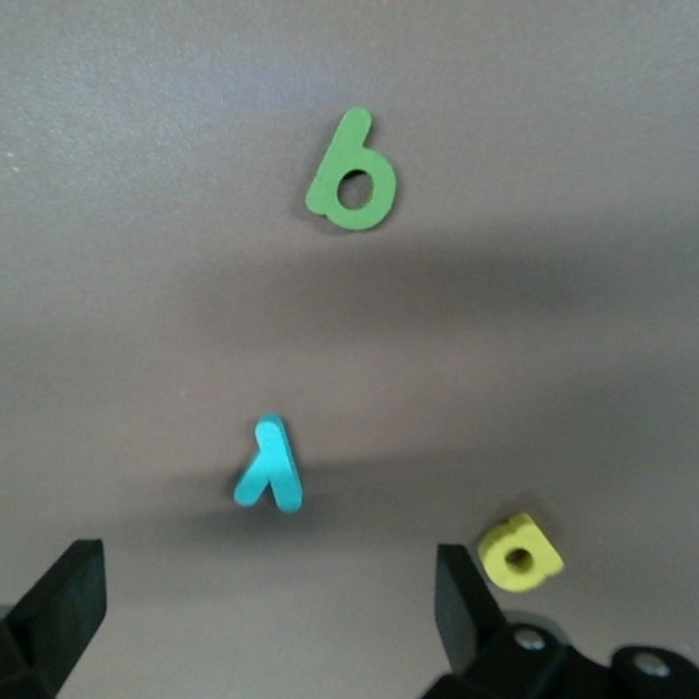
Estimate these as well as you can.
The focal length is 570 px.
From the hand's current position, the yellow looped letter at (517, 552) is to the right.
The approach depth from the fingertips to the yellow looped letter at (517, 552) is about 1.7 inches.
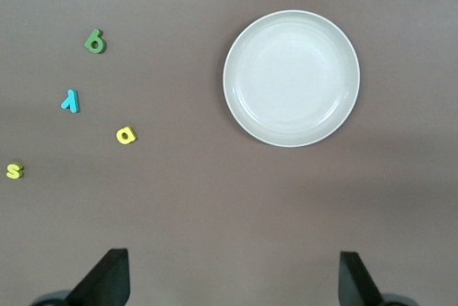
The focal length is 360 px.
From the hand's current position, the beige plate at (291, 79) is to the right.
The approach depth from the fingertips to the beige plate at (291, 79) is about 15.2 inches.
